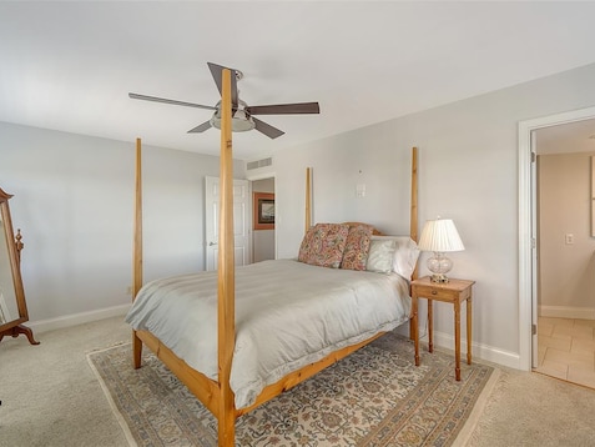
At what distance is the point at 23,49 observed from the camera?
2.03 metres

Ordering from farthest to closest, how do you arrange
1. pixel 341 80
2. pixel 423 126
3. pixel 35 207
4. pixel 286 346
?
pixel 35 207 > pixel 423 126 > pixel 341 80 > pixel 286 346

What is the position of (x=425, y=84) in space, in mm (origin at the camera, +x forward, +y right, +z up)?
(2346, 1122, 1201)

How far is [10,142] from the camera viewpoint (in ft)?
11.5

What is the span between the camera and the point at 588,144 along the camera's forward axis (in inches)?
122

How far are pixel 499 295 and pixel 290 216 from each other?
301 centimetres

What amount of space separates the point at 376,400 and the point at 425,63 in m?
2.50

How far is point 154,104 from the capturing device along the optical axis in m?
2.87

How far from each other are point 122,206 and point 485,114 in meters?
4.60

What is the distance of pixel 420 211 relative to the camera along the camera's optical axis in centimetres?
294

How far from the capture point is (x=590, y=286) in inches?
132

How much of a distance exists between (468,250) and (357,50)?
204cm

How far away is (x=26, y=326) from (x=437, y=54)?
16.7ft

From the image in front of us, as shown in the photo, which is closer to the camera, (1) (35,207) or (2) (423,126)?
(2) (423,126)

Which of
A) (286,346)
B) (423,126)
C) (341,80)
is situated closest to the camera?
(286,346)

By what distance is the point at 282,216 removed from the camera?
4.72 m

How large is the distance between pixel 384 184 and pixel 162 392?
115 inches

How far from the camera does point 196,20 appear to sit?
1679mm

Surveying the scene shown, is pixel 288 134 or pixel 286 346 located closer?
pixel 286 346

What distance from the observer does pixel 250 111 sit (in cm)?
208

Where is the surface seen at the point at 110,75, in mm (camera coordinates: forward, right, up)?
(2338, -1456, 1165)

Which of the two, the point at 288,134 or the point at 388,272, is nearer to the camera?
the point at 388,272

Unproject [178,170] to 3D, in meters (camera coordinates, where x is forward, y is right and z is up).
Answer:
(4.69, -1.87, 0.85)
